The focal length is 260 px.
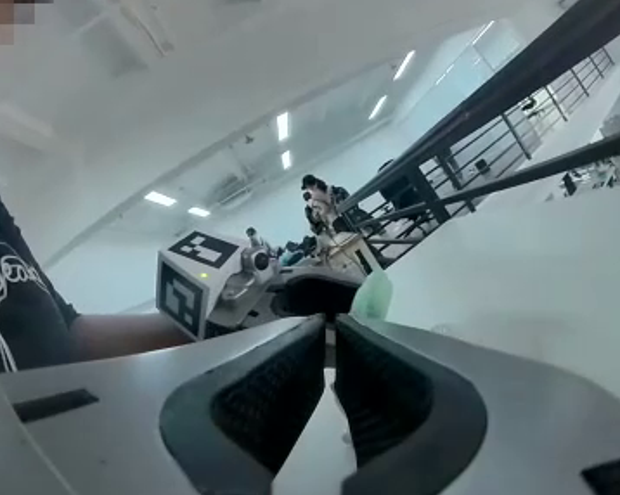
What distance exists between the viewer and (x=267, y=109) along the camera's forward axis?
2461 mm

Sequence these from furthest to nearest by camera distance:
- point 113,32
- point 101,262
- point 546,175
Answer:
point 101,262, point 113,32, point 546,175

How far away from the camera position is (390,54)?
8.104ft

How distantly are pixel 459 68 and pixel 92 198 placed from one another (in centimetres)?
678.8

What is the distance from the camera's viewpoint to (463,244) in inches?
20.87

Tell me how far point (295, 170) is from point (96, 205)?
3805mm

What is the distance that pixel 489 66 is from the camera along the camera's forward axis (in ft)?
13.21

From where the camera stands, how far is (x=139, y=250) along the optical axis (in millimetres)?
4946

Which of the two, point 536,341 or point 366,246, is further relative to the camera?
point 366,246

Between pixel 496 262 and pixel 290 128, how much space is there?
16.787 ft

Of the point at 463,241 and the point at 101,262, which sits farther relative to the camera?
the point at 101,262

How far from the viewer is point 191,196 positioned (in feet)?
16.99

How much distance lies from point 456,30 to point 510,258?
4163 millimetres

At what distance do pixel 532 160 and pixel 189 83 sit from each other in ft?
14.33

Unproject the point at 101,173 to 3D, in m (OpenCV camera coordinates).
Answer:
(-2.299, -0.694, 2.394)

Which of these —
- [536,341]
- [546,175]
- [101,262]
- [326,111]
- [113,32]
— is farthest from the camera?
[326,111]

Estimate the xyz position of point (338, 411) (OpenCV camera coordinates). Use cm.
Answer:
(3.4, 21.6, 32.7)

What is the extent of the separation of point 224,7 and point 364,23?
5.691 ft

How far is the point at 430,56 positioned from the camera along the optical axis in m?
4.20

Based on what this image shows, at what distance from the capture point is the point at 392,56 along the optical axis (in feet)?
8.26

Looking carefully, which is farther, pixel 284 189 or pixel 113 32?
pixel 284 189

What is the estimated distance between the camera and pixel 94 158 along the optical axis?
2355 millimetres

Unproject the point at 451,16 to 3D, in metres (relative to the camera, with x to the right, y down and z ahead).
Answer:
(1.972, -3.167, 2.435)
